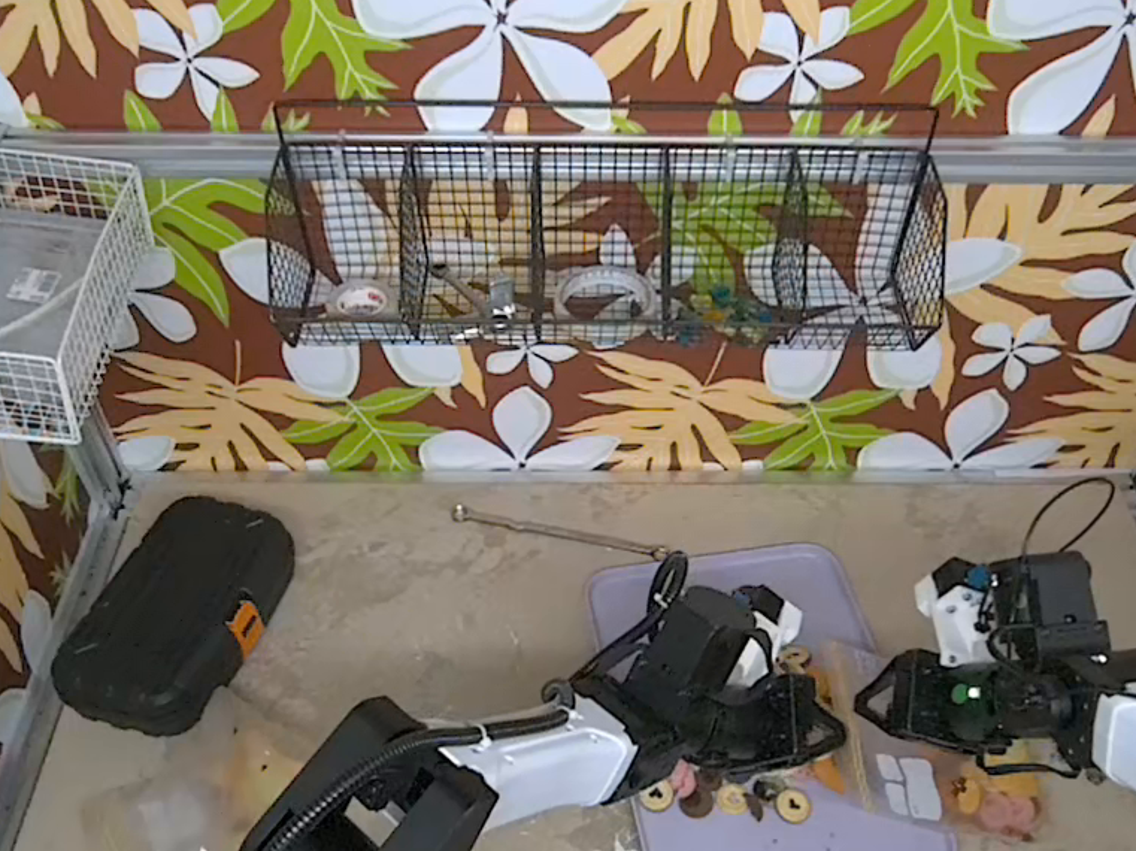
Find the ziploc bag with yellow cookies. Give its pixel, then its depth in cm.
(141, 829), 92.6 cm
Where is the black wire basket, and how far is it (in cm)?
(762, 226), 98.8 cm
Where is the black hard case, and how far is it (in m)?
(187, 603), 1.038 m
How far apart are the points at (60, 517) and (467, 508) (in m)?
0.44
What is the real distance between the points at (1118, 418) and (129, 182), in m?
1.03
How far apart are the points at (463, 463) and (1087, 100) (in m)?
0.71
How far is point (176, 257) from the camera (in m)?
1.05
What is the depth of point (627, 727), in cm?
73.1
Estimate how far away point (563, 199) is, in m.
0.97
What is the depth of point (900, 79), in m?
0.91
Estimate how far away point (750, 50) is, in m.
0.90
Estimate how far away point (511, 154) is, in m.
0.93
